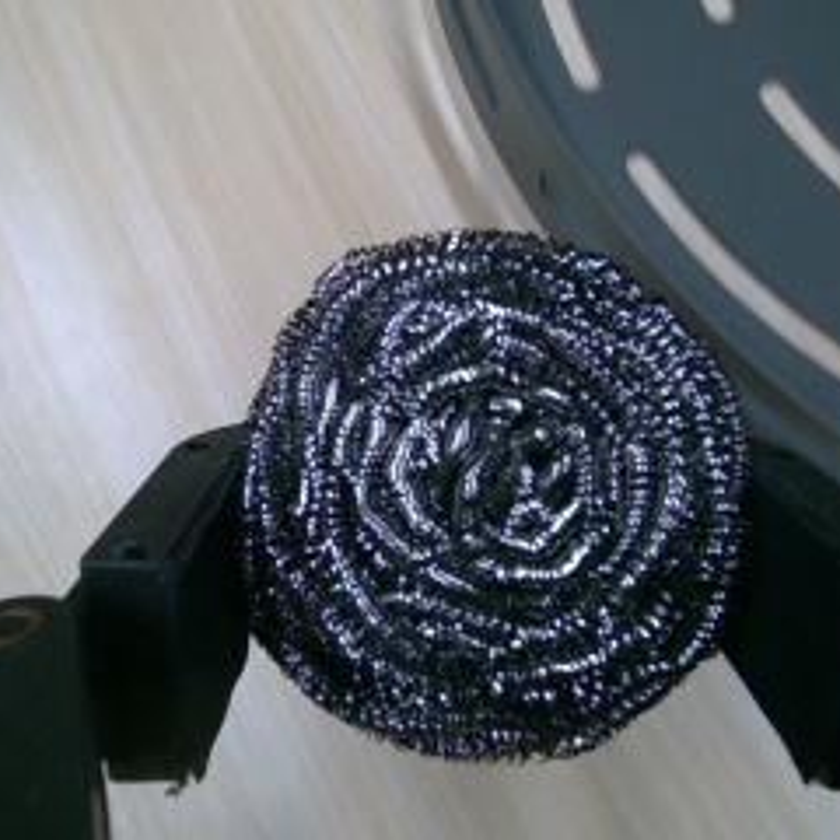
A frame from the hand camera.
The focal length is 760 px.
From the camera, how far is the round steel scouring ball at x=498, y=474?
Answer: 6.8 cm
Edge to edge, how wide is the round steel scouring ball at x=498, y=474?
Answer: 4.6 cm
